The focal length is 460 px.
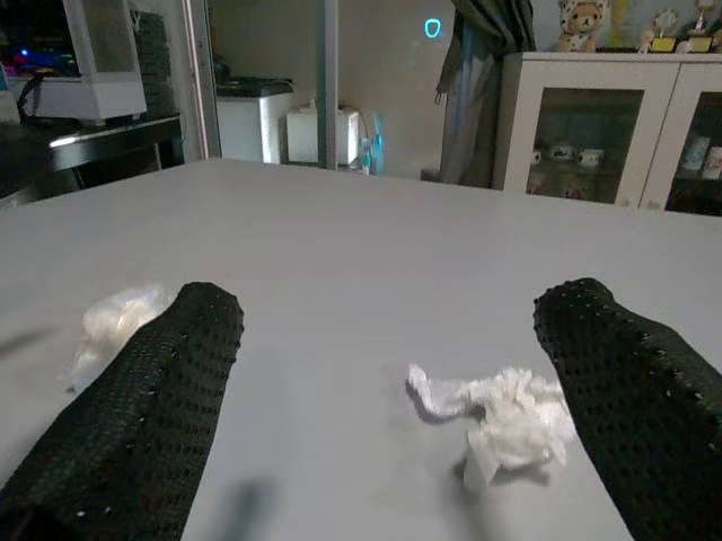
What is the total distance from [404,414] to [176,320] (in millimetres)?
149

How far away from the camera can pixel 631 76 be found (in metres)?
1.045

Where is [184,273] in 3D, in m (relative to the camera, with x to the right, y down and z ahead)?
(-0.133, 0.007, 0.342)

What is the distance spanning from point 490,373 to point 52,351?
23.5 cm

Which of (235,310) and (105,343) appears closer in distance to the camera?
(235,310)

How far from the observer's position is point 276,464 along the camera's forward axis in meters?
0.179

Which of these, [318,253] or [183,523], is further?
[318,253]

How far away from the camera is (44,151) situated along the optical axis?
94.2 cm

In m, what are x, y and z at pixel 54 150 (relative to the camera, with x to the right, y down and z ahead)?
(-0.656, -0.243, 0.967)

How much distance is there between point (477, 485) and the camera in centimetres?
17.1

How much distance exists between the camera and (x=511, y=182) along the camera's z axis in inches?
47.19

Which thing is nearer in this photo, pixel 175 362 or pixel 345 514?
pixel 175 362

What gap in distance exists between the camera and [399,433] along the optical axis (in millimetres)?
195

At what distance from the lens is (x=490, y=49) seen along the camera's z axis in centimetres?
139.8

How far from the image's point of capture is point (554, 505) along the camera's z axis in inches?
6.43

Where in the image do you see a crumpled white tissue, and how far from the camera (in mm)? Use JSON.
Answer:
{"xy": [502, 417], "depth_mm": 197}

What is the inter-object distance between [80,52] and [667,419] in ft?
4.201

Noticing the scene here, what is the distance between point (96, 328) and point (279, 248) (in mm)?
192
